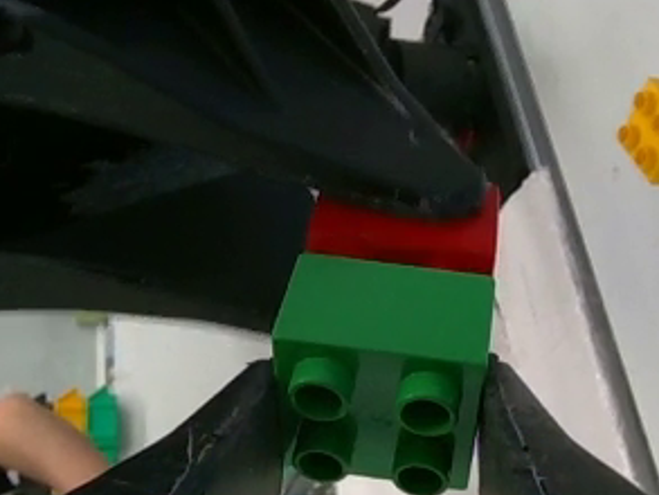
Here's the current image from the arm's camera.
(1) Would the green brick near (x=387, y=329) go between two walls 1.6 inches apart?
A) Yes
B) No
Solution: A
